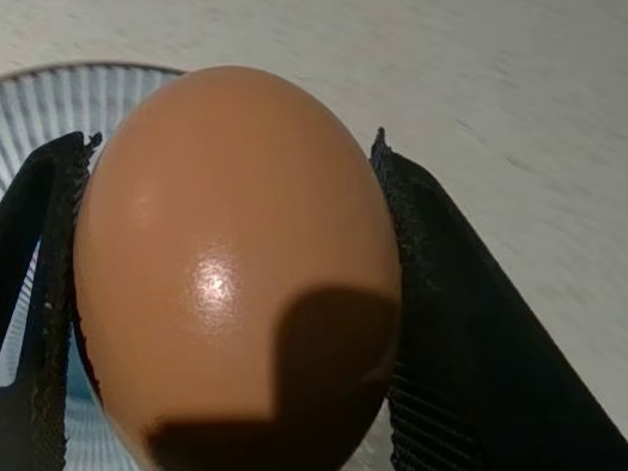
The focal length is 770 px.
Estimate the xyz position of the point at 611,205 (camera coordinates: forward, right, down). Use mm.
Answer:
(280, 96, -10)

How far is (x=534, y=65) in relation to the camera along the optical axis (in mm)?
302

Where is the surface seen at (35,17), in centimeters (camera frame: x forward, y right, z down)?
(27.4, -10.4, -8.2)

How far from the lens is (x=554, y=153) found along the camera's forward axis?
0.286m

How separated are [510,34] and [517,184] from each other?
0.066m

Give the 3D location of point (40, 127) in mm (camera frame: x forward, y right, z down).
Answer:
(225, -84, -33)

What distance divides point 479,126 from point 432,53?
34 mm

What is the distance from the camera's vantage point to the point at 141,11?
283mm

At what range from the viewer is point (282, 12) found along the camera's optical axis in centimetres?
29.4

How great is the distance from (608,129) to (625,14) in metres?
0.057

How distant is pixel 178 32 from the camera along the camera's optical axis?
282 millimetres

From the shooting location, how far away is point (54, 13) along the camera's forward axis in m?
0.276

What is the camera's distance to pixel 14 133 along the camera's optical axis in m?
0.223

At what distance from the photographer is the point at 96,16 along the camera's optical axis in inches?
10.97

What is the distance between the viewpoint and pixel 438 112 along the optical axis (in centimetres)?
28.5
